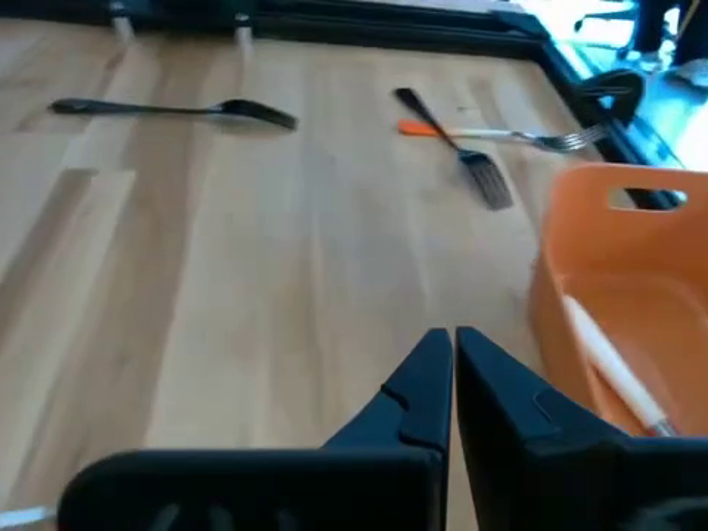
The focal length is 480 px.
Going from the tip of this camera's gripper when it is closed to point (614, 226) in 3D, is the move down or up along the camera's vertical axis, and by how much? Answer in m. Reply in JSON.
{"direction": "up", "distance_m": 0.041}

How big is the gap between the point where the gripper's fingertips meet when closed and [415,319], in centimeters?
16.1

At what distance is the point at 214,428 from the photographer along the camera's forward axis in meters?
0.221

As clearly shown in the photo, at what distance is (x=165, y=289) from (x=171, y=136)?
149 millimetres

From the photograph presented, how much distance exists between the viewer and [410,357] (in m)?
0.087

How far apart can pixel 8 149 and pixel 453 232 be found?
301 millimetres

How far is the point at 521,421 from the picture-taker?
6.2 cm

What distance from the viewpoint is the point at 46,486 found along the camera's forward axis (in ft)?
0.663

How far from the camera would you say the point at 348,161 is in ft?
1.194

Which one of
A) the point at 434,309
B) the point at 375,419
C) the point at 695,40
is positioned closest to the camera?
the point at 375,419

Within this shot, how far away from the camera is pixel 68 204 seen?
1.023 feet

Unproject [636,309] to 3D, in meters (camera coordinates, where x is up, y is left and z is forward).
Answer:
(-0.027, -0.173, 0.275)

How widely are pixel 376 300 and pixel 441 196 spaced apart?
0.110 metres

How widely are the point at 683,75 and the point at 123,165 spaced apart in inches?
126.36

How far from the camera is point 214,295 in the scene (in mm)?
271

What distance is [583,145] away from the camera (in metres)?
0.397

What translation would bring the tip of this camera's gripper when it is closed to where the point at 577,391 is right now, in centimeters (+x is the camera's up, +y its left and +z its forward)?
(-3.6, -7.4, 9.0)

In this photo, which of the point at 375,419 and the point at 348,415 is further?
the point at 348,415

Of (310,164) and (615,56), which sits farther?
(615,56)

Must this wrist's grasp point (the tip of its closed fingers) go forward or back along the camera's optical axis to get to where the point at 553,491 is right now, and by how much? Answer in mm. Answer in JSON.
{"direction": "back", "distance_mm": 59}

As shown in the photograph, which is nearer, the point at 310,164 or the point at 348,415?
the point at 348,415

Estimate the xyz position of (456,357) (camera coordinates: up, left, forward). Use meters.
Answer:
(-0.017, -0.019, 0.088)

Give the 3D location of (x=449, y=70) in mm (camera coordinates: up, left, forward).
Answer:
(201, -99, 485)

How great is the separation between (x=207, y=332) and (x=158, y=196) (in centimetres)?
11.5

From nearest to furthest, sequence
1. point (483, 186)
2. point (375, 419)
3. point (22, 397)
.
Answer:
point (375, 419) → point (22, 397) → point (483, 186)

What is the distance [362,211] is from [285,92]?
0.166 meters

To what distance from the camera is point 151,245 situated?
0.293m
